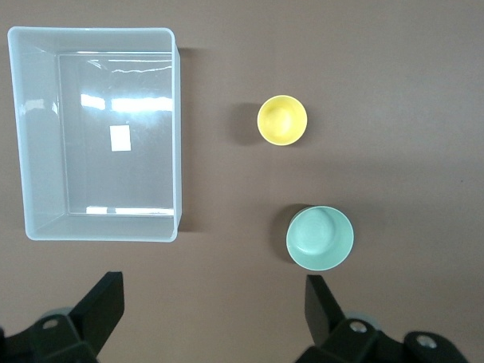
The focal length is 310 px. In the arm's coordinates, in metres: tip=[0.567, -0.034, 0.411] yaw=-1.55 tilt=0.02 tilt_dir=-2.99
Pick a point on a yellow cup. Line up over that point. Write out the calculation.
Yellow cup: pixel (281, 120)
Spot straight below the gripper: (228, 185)
Offset right in the picture ≈ 0.097 m
Offset up in the picture ≈ 0.115 m
Picture right, in the arm's axes = (cos(yaw), sin(yaw)) = (cos(-1.55), sin(-1.55)) = (0.021, -1.000)
Picture up, in the arm's axes = (-sin(yaw), cos(yaw)) = (1.000, 0.021)
Move = offset right × picture right + offset up × picture up = 0.097 × (0.021, -1.000) + 0.115 × (1.000, 0.021) = (0.117, -0.095) m
Target = tip + move = (0.567, -0.034) + (0.117, -0.095) = (0.684, -0.129) m
Distance to move = √(0.117² + (-0.095)²) = 0.151 m
Lined up already (within 0.02 m)? 0.151 ≥ 0.02, so no
